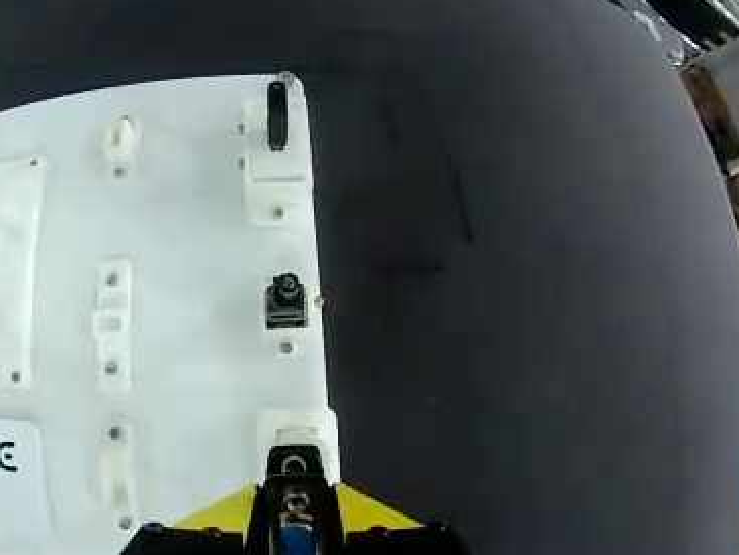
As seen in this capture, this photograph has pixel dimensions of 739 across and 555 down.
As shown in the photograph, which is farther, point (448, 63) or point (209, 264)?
point (448, 63)

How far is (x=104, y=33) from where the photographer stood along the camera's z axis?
209 mm

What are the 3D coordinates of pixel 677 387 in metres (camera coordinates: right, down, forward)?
(0.238, 0.072, 0.257)

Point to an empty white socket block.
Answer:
(294,438)

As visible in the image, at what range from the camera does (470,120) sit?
254mm

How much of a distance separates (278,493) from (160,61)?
0.242 meters

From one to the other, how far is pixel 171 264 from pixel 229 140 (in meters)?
0.070

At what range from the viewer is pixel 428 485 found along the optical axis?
192 mm

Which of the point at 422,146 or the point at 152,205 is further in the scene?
the point at 422,146

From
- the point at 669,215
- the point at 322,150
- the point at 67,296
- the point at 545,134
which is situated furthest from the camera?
the point at 669,215

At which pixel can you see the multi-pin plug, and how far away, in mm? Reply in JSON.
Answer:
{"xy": [294, 549], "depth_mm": 87}

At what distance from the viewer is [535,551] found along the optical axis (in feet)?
0.652

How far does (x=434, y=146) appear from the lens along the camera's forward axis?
241 millimetres

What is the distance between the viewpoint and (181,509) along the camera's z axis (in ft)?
0.502

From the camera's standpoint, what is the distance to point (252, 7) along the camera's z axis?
0.785 ft

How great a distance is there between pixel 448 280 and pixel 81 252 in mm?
182

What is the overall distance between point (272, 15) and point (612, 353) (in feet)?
1.008

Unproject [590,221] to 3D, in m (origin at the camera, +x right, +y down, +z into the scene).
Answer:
(0.149, -0.041, 0.262)

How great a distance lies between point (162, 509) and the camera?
151mm
